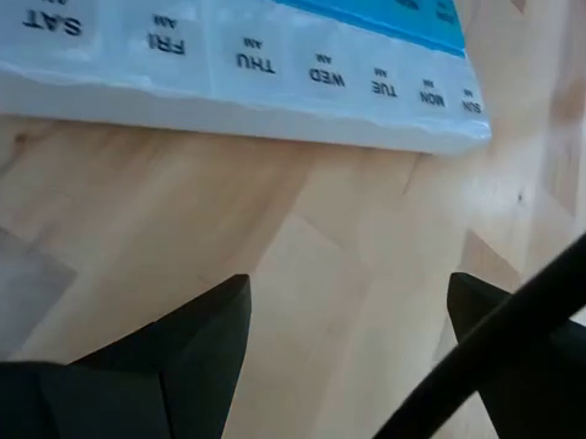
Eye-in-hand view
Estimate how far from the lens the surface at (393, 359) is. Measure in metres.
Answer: Roughly 0.157 metres.
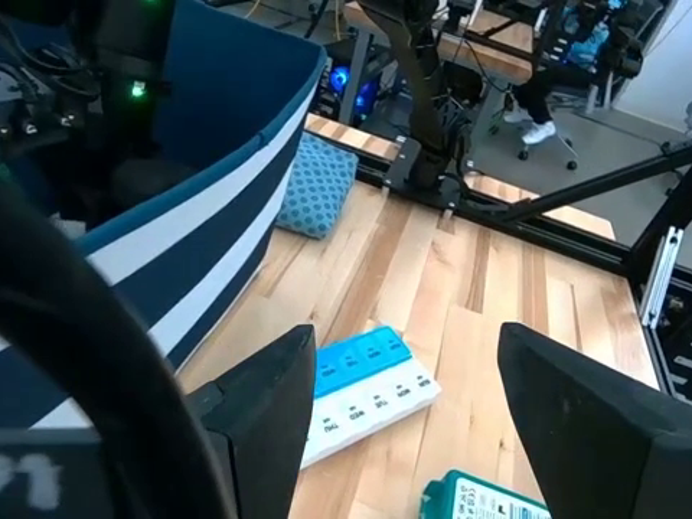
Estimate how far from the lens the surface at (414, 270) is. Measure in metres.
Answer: Roughly 0.631 metres.
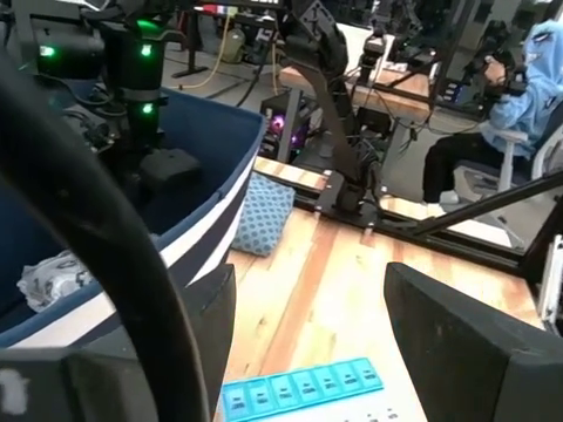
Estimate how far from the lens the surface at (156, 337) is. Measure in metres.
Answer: Roughly 0.049 metres.
